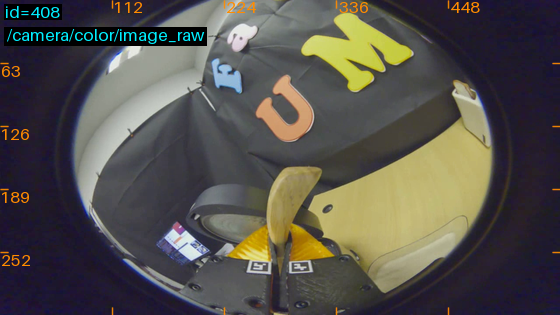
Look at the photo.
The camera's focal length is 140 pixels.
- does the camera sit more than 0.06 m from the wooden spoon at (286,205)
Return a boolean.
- true
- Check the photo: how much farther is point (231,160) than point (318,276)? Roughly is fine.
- 0.96 m
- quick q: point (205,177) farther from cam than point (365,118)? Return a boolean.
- true
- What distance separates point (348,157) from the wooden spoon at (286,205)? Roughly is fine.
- 0.61 m
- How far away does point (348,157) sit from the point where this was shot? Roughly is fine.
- 0.61 m
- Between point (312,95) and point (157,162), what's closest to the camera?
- point (312,95)
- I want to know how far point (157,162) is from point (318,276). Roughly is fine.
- 1.29 m
